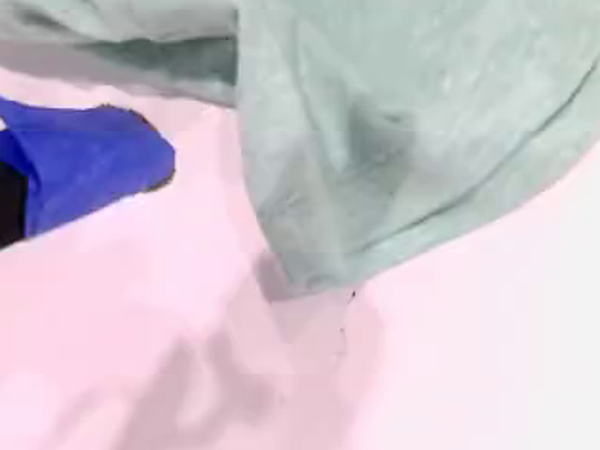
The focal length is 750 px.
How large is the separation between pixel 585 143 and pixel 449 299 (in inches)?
1.32

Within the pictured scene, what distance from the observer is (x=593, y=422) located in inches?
4.82

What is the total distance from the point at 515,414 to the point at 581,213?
3.4 centimetres

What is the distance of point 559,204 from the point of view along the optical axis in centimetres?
12.4

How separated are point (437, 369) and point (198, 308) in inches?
2.11

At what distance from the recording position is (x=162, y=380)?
16.7 centimetres

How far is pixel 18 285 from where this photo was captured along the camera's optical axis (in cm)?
19.2

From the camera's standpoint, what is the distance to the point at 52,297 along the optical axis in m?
0.186

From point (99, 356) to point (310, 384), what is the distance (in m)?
0.058

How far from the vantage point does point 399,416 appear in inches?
5.45

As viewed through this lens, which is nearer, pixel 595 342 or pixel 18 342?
pixel 595 342

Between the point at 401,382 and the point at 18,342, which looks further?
the point at 18,342

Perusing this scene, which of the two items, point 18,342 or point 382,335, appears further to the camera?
point 18,342

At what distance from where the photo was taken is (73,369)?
183 mm

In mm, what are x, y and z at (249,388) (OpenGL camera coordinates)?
(-11, -34, -155)

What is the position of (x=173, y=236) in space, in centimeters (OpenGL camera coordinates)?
(-2.8, -0.3, -16.5)

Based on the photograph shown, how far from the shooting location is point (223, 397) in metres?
0.159

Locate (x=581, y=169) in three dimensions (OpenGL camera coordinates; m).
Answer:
(0.043, 0.009, -0.122)

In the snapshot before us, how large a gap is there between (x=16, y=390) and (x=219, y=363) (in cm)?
7.0

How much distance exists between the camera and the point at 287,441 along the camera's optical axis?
0.150 metres
